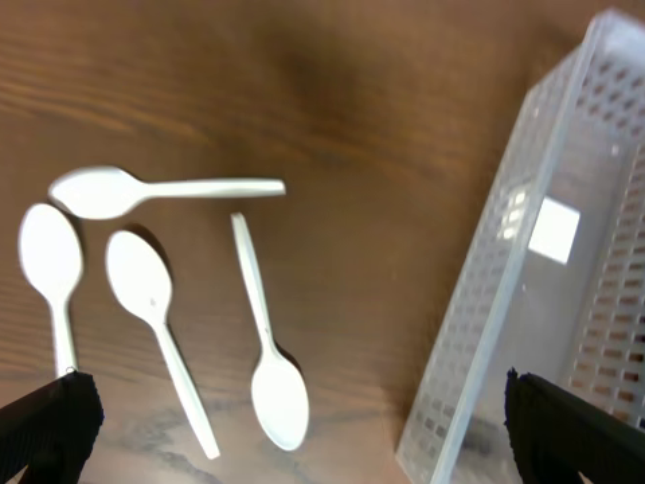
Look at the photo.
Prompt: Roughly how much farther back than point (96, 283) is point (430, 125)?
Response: roughly 0.061 m

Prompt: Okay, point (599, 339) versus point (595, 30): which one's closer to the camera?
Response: point (595, 30)

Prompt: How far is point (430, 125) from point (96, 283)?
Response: roughly 0.286 m

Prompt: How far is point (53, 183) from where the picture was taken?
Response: roughly 0.306 m

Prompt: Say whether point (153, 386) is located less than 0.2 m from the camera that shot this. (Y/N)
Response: N

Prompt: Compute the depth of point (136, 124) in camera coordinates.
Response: roughly 0.322 m

